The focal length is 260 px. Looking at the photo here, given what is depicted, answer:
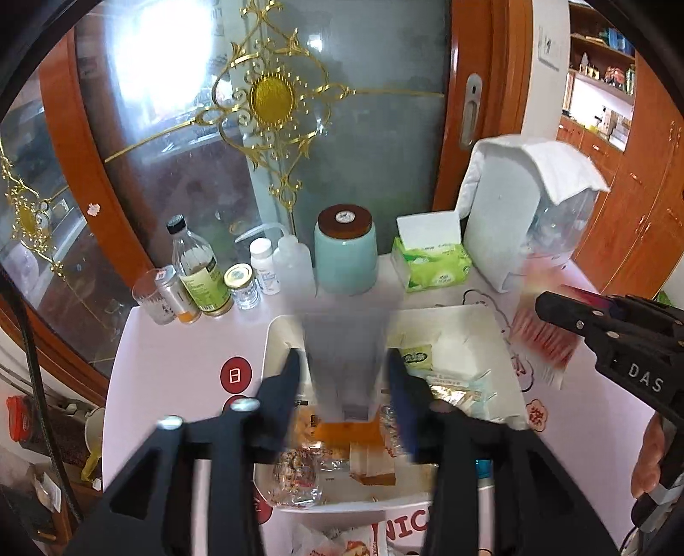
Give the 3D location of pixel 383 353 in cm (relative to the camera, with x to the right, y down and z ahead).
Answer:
(2.1, 3.0, 12.2)

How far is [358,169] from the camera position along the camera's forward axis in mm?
427

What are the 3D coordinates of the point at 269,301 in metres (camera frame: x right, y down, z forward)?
(-0.130, 0.022, 0.470)

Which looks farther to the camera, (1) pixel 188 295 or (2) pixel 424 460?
(1) pixel 188 295

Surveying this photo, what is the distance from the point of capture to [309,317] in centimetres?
11.8

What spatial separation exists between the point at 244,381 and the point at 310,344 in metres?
0.305

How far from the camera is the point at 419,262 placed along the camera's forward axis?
1.412 feet

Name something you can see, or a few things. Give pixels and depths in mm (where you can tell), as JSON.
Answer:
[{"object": "cloth", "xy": [564, 168]}, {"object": "teal jar", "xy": [345, 252], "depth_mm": 397}, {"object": "green tissue pack", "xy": [430, 265], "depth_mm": 431}]

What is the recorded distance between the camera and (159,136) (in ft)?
0.918

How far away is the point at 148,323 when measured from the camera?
439mm

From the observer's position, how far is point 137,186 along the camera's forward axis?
322 mm

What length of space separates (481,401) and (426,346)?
125 mm

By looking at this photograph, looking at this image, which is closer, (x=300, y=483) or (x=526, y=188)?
(x=300, y=483)

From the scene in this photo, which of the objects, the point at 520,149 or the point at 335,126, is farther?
the point at 335,126

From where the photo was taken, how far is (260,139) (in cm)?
33.9

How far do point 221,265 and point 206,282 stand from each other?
0.104 meters

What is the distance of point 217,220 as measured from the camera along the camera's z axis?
42.1 cm

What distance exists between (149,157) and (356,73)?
1.141 ft
